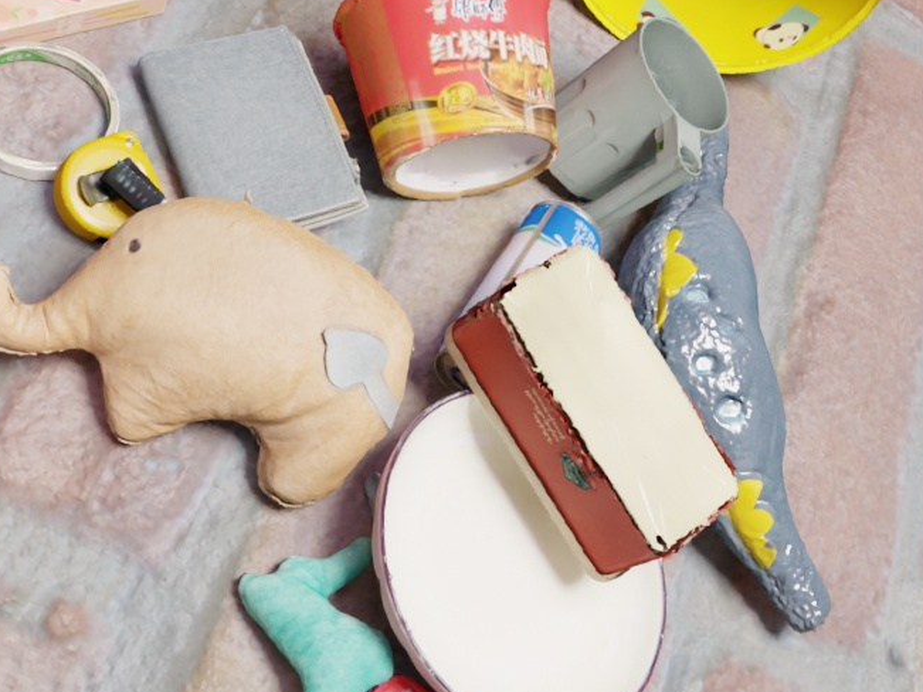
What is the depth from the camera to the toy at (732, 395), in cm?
80.9
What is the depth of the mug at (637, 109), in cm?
83.9
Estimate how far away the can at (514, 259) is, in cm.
78.9
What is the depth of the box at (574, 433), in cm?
70.7
